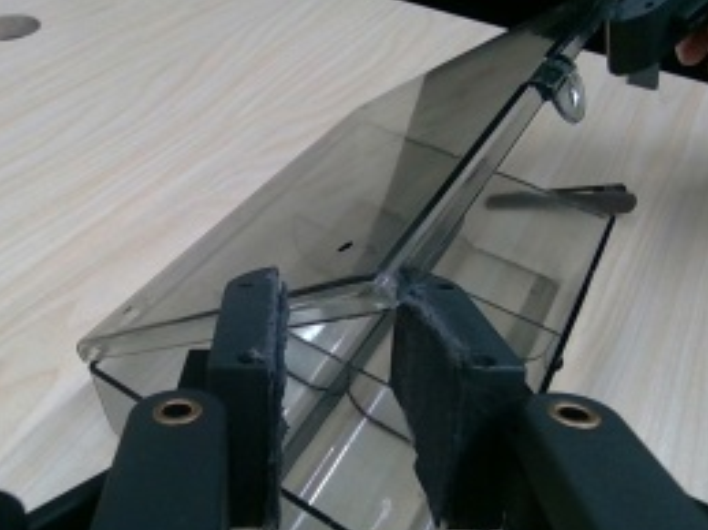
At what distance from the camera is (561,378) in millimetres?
254

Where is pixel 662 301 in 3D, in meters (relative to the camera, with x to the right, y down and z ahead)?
(0.145, 0.018, 0.297)

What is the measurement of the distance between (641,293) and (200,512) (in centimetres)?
28.8

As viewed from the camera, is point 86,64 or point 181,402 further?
point 86,64

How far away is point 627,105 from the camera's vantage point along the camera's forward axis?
44.1cm

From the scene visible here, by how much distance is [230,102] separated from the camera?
1.268 feet

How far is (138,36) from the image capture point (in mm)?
444

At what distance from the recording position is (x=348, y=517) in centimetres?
19.6

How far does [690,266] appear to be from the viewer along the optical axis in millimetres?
319

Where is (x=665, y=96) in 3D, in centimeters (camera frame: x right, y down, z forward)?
(22.2, -12.1, 45.6)

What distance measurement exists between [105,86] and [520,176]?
0.897 feet

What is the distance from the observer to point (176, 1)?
19.60 inches

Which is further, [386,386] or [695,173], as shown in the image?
[695,173]

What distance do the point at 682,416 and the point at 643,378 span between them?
0.78 inches

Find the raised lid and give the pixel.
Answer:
[364,184]

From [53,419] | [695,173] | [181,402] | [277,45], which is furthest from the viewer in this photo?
[277,45]

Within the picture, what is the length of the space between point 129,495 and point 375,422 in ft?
0.577

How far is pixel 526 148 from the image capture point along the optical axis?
384 mm
